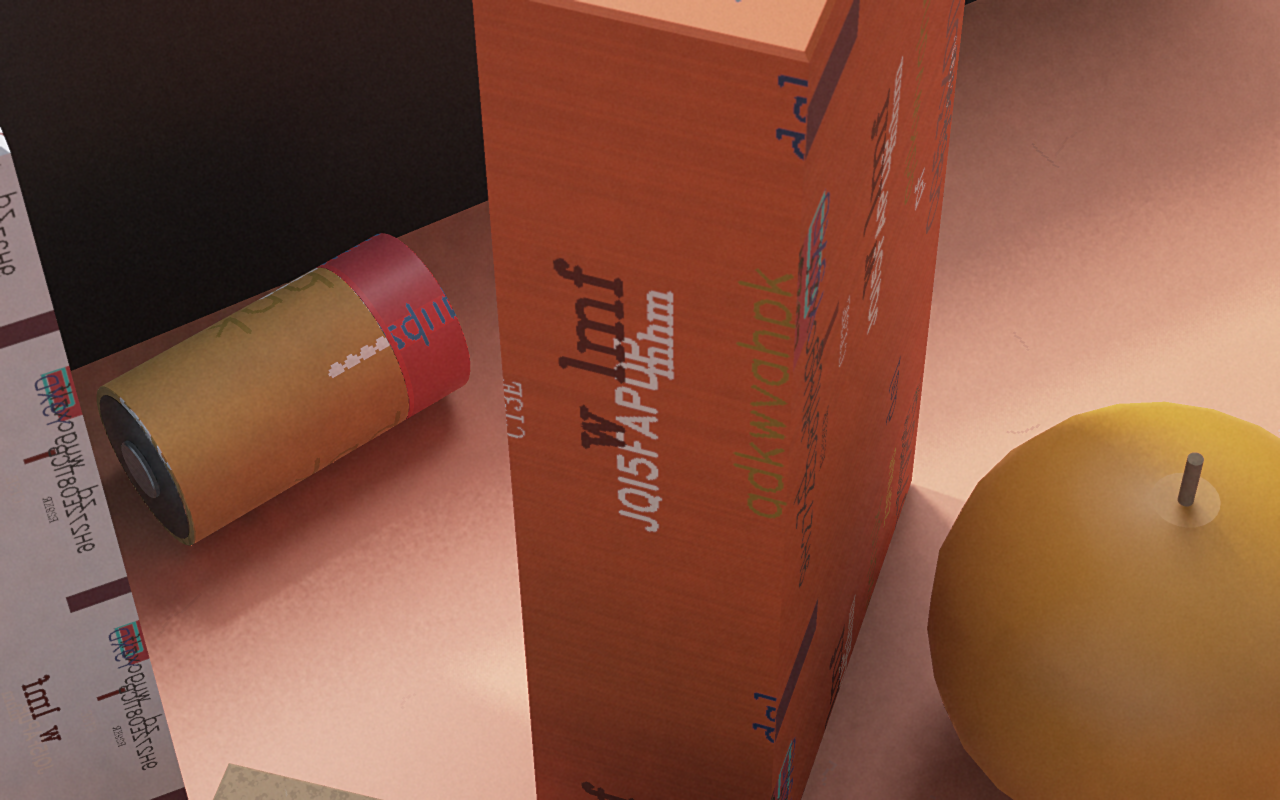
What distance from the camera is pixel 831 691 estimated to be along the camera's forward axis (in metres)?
0.453

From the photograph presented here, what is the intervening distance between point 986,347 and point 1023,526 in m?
0.108

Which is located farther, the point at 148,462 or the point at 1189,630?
the point at 148,462

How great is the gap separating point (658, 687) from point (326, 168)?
15.6cm

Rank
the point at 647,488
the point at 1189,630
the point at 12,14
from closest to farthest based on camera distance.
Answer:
the point at 647,488 → the point at 1189,630 → the point at 12,14

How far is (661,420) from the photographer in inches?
13.74

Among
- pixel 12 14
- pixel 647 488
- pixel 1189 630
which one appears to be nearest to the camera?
pixel 647 488

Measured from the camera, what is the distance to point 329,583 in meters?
0.481

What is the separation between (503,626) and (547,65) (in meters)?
0.187

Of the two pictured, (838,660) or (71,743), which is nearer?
(71,743)

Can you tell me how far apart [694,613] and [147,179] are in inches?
6.42

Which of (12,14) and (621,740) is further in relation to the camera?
(12,14)

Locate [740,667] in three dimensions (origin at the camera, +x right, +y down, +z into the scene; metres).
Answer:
(0.015, 0.039, 0.387)

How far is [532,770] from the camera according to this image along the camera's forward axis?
1.493 ft

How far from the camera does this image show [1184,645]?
396mm

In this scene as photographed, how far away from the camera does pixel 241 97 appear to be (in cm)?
48.7

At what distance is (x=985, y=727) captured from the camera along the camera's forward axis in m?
0.416

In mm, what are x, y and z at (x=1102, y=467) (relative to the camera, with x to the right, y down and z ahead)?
(72, 11, 412)

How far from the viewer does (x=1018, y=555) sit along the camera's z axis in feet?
1.343

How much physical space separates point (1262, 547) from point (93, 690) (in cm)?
17.7

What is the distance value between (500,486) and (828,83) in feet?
0.659

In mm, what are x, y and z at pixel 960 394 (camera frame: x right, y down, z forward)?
(62, -1, 507)

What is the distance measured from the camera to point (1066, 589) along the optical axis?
0.402 m
